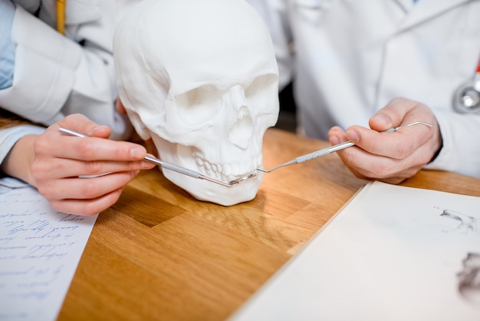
How long is the metal dental probe located at x=173, y=166, as best you can tell? 0.170 meters
